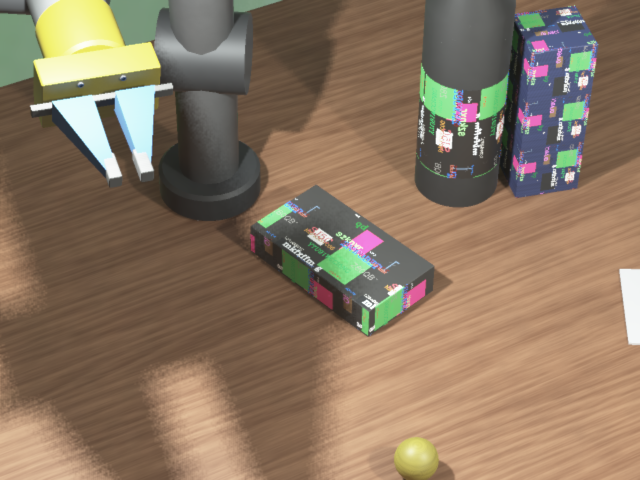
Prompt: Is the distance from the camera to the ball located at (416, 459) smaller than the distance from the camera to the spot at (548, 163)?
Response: yes

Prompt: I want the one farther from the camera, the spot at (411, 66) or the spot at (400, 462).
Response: spot at (411, 66)

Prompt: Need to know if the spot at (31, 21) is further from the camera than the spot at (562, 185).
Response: yes

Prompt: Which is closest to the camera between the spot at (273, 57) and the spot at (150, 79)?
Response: spot at (150, 79)

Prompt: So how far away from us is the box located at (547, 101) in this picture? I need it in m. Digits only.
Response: 1.78

